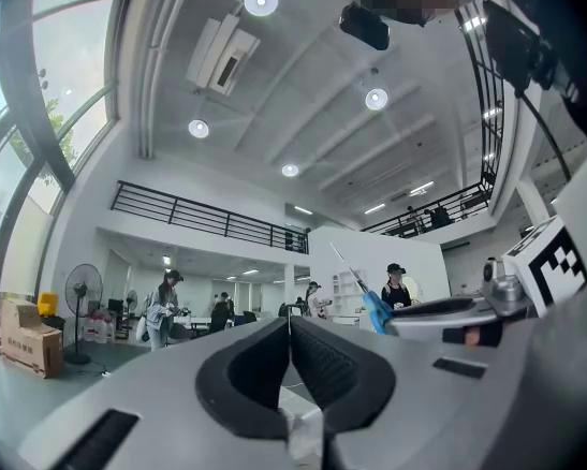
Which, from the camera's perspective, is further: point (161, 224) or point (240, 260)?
point (240, 260)

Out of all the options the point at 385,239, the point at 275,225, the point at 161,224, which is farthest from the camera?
the point at 275,225

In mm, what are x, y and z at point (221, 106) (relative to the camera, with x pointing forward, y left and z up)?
(3444, 1901, 3495)

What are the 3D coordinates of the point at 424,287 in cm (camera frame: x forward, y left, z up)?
(286.6, -279.5, -110.3)

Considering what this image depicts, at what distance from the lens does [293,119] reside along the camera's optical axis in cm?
416.2

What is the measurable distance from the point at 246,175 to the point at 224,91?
276.7 centimetres

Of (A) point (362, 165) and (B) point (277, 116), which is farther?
(A) point (362, 165)

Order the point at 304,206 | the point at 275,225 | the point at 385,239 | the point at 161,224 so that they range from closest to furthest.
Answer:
the point at 161,224 → the point at 385,239 → the point at 275,225 → the point at 304,206

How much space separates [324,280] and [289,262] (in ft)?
3.98

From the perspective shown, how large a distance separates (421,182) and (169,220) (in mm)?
9737

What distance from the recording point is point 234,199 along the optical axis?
465.2 centimetres

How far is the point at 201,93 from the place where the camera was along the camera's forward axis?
2.92 metres

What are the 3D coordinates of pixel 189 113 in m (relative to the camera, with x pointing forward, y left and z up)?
(3.307, 2.821, 3.384)

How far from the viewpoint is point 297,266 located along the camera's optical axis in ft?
17.44

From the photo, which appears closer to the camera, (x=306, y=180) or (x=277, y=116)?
(x=277, y=116)

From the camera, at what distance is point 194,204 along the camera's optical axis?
375.6 cm

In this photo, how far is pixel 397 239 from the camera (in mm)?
3502

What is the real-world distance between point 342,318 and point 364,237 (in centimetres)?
212.9

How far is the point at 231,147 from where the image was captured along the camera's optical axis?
4.75 m

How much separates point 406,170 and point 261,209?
6116 mm

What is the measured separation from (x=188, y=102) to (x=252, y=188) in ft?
10.53

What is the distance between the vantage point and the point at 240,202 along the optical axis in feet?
15.61

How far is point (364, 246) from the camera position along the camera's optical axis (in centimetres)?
405.3
